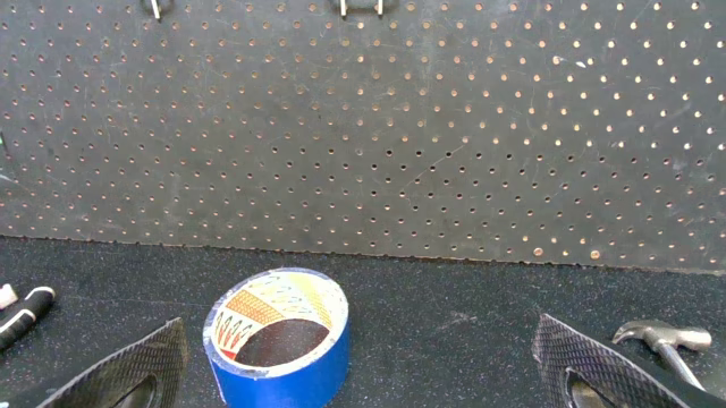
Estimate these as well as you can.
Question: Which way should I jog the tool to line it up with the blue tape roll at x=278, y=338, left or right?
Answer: The blue tape roll at x=278, y=338? left.

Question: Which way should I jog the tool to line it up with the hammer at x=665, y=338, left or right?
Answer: The hammer at x=665, y=338? right.

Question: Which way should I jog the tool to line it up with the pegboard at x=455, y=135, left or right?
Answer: The pegboard at x=455, y=135? right.

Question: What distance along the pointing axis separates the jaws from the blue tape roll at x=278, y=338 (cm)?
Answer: The blue tape roll at x=278, y=338 is 12.5 cm ahead.

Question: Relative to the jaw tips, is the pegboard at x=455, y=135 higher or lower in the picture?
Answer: In the picture, the pegboard at x=455, y=135 appears higher than the jaw tips.

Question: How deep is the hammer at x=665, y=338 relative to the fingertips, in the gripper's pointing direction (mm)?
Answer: Something like 113 mm.

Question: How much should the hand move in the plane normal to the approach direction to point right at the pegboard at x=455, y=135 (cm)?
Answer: It's 7.4 cm right and 2.1 cm down in the gripper's frame.

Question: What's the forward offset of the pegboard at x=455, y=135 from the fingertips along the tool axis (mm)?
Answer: I'd say 231 mm.

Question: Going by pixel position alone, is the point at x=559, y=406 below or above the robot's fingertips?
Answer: The point at x=559, y=406 appears below the robot's fingertips in the 2D image.

